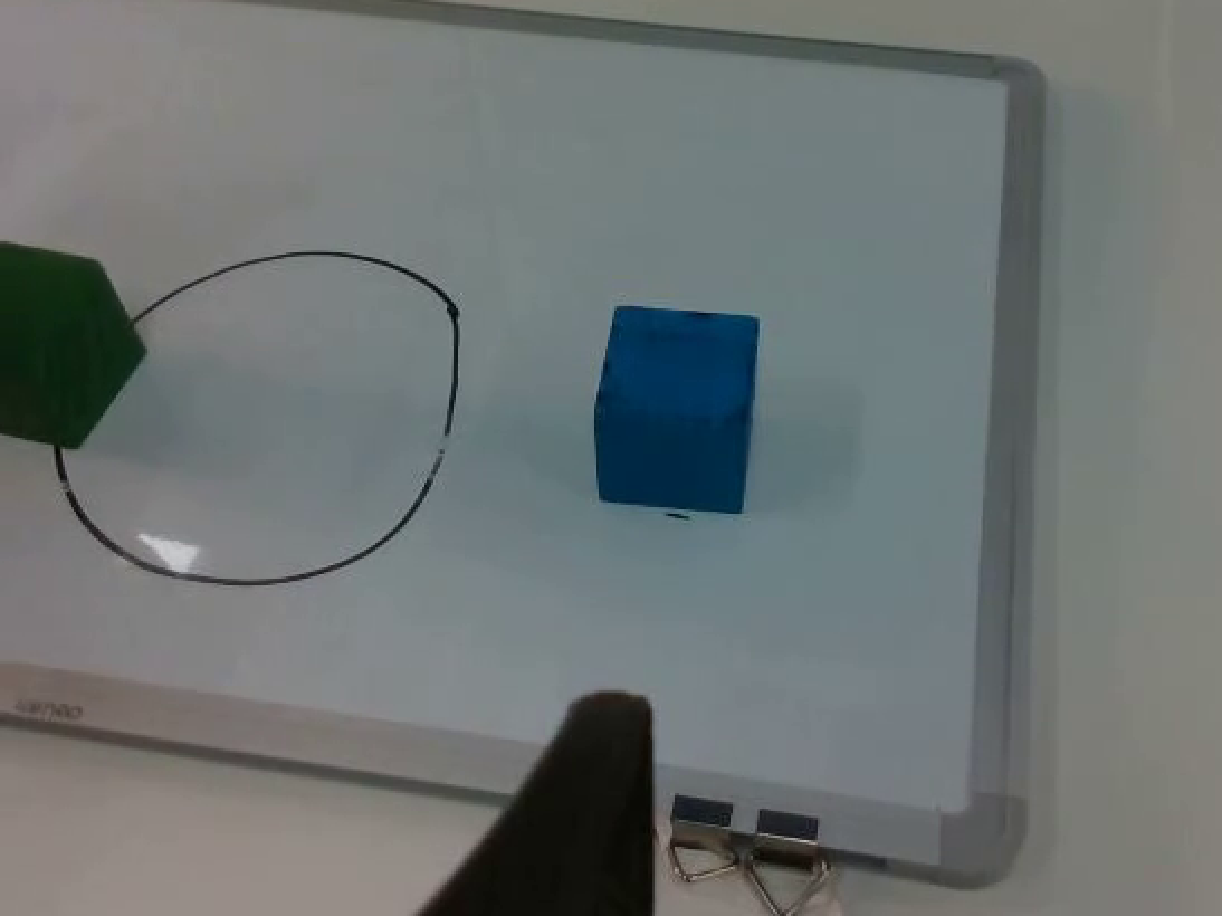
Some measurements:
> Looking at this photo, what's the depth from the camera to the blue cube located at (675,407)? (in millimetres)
430 millimetres
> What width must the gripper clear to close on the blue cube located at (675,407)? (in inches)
2.0 inches
